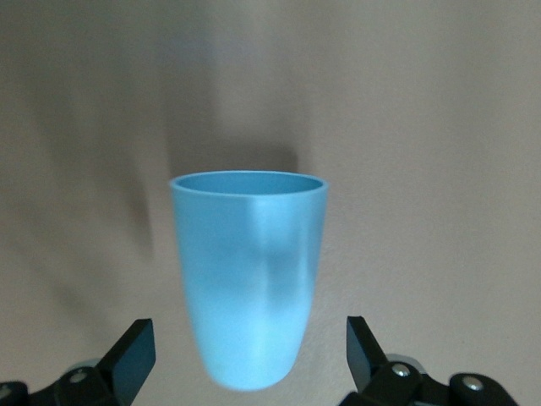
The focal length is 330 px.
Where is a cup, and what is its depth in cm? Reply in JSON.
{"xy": [248, 226], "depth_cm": 13.6}
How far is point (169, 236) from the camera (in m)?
0.208
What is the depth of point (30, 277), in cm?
20.2
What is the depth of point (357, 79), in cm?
20.6
